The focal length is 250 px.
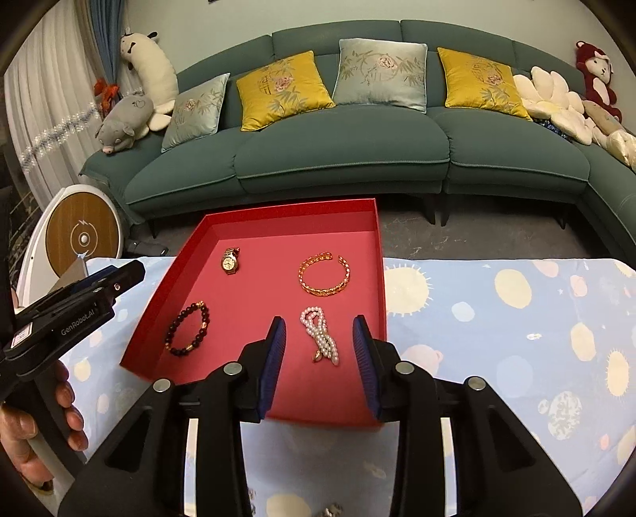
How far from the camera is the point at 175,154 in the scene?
92.7cm

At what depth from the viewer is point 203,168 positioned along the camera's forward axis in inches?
31.16

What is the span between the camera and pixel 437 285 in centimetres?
23.4

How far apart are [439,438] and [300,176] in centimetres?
75.9

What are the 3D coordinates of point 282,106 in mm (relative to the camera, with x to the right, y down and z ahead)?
(-156, -650, 898)

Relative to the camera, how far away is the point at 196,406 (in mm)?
59

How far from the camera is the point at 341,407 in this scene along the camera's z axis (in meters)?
0.17

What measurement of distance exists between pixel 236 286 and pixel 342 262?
130 mm

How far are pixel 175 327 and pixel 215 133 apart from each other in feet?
3.52

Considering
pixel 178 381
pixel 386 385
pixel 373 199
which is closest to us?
pixel 386 385

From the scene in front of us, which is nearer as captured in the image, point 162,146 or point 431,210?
point 431,210

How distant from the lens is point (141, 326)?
0.20 m

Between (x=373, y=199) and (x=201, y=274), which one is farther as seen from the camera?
(x=201, y=274)

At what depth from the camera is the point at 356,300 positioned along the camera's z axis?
0.793ft

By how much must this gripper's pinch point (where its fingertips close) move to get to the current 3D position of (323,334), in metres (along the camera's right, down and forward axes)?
(0.003, 0.031, 0.078)

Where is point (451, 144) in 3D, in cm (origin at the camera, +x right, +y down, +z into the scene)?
(40.5, -34.4, 60.6)

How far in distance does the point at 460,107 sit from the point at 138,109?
62.68 inches

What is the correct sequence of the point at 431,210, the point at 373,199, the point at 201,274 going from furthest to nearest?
the point at 431,210 > the point at 201,274 > the point at 373,199

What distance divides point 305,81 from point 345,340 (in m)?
1.10

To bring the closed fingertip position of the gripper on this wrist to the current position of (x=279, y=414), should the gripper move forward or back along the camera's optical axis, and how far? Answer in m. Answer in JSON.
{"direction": "forward", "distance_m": 0.041}

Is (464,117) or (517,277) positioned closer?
(517,277)

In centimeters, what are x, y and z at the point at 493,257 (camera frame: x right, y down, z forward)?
(62.5, -0.2, 71.0)

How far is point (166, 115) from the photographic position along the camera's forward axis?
108.2 centimetres

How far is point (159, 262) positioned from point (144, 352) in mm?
189

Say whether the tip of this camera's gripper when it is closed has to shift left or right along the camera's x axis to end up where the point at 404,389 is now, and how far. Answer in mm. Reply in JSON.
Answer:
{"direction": "right", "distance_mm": 27}

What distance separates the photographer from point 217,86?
3.195 ft

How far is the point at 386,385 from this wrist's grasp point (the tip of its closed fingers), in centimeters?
6.2
